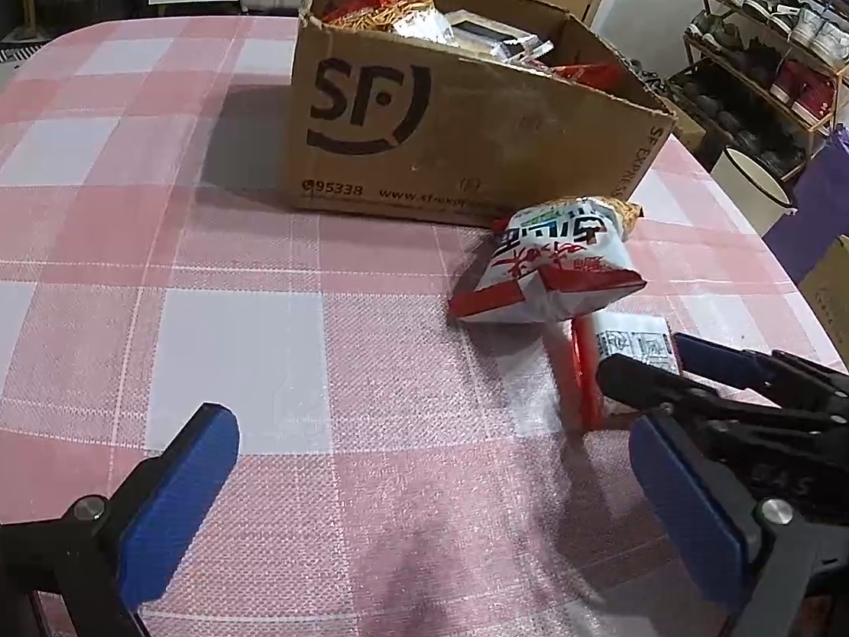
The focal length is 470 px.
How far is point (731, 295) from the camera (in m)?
0.366
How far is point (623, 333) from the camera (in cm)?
24.3
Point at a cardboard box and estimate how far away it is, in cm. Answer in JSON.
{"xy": [397, 126], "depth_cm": 25.4}
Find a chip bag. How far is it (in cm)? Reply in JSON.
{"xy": [558, 264], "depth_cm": 23.1}
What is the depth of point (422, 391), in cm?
23.1
